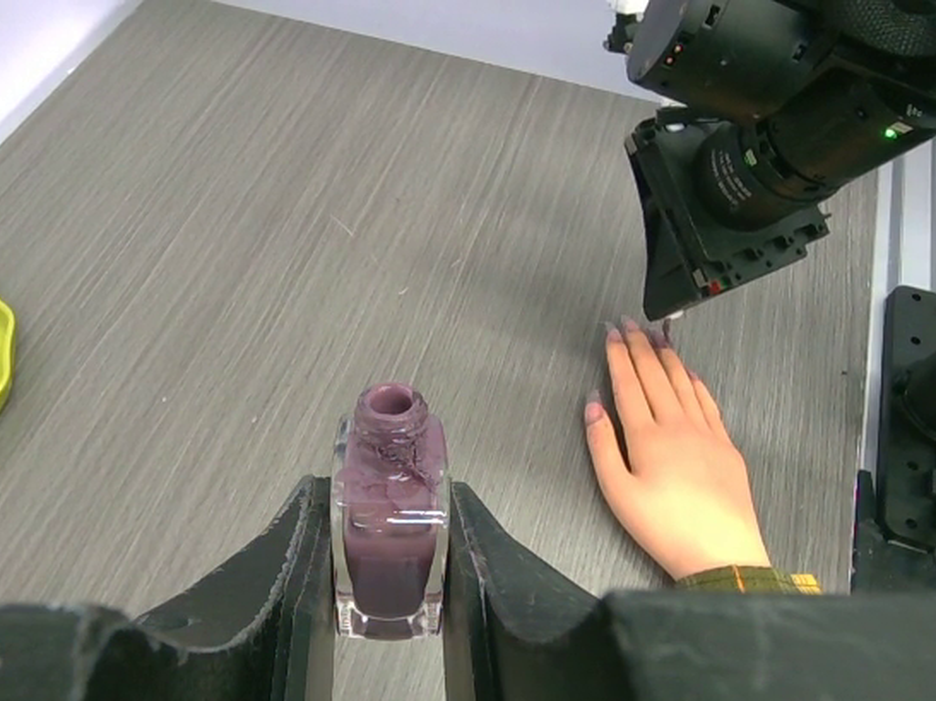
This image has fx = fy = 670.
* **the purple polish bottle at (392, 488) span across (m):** 0.02
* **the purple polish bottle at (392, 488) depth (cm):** 11
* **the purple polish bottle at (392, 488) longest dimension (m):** 0.05
